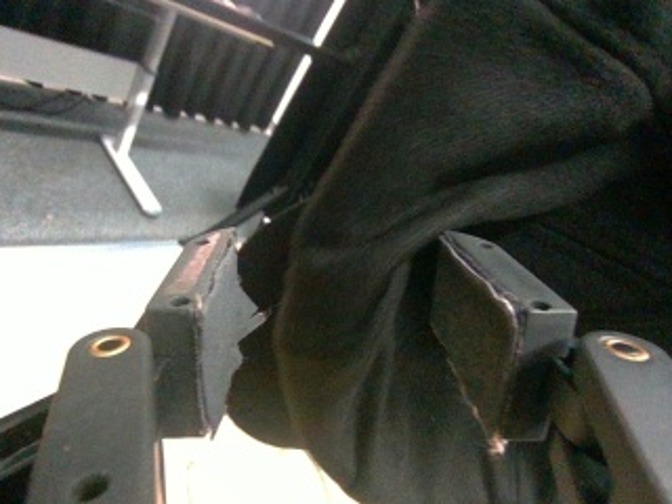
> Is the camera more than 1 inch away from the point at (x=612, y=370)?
Yes.
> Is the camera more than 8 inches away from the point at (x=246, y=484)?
Yes.
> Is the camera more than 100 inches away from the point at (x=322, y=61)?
No.
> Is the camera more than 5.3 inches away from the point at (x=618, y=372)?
No.
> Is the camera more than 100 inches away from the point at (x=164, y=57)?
No.
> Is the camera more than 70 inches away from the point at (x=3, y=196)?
No.
